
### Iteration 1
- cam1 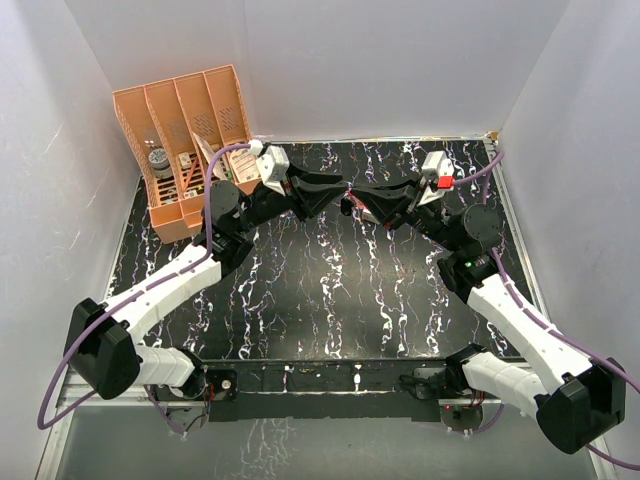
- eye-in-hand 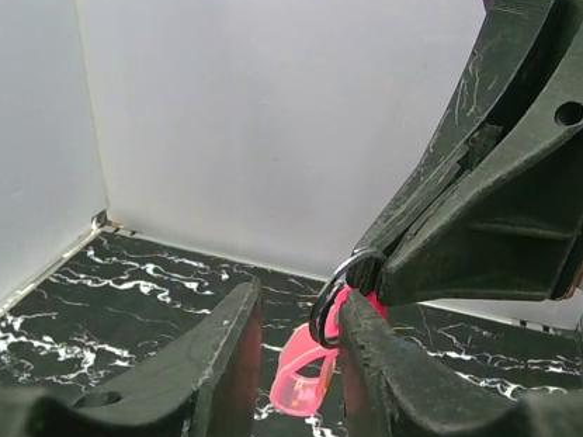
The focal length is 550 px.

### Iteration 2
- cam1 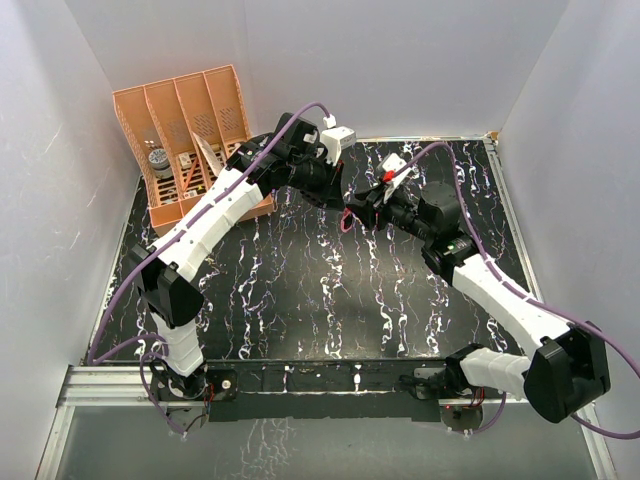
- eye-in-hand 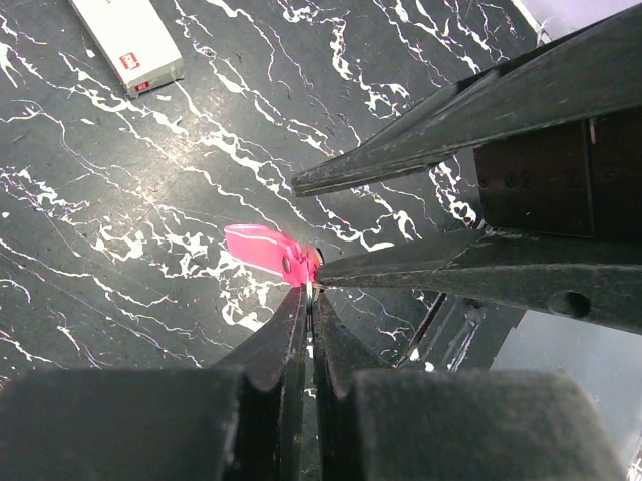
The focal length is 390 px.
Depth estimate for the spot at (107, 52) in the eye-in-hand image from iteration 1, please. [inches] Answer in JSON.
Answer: {"answer_in": 31}
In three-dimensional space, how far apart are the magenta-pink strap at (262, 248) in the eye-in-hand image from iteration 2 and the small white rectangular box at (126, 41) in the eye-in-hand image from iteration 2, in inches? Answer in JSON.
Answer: {"answer_in": 10}
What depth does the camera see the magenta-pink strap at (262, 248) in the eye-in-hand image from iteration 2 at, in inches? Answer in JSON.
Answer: {"answer_in": 7}
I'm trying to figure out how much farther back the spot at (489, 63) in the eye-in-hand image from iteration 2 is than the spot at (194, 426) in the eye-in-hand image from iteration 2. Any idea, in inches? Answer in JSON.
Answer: {"answer_in": 19}
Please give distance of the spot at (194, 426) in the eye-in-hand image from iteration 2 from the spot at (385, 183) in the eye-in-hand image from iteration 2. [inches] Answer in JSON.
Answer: {"answer_in": 17}
